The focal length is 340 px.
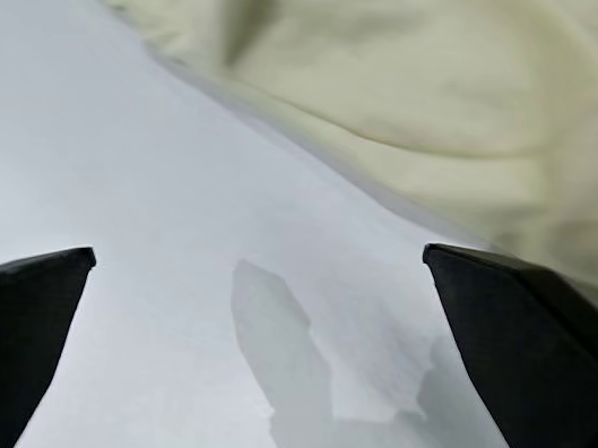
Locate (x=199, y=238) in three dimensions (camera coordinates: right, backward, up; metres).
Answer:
(-0.052, -0.175, -0.007)

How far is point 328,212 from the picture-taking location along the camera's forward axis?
16.9 cm

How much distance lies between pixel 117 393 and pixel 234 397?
0.057m

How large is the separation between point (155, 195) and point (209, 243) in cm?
4.5

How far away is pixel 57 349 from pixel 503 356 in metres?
0.101

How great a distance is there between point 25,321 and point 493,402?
10.0 centimetres

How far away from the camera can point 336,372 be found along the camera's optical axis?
14.1 centimetres

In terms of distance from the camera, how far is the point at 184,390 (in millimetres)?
148

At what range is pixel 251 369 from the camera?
147 mm

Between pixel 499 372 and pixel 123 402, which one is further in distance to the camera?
pixel 123 402

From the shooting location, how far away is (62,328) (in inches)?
3.24

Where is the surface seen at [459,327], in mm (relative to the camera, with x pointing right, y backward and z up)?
(39, -84, -26)

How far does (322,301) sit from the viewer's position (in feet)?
0.508

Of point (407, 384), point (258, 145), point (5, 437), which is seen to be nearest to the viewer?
point (5, 437)

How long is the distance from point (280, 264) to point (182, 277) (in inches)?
1.98

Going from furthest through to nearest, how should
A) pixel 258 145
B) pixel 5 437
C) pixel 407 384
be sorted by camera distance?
pixel 258 145
pixel 407 384
pixel 5 437

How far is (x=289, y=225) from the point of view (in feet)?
0.561

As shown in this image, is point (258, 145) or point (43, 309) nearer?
point (43, 309)

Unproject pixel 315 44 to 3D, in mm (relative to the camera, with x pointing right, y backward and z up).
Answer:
(8, -183, 91)

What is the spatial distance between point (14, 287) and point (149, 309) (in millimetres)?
104

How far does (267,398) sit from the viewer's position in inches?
5.57

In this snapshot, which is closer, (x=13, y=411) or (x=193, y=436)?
(x=13, y=411)

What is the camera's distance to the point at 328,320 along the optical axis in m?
0.151
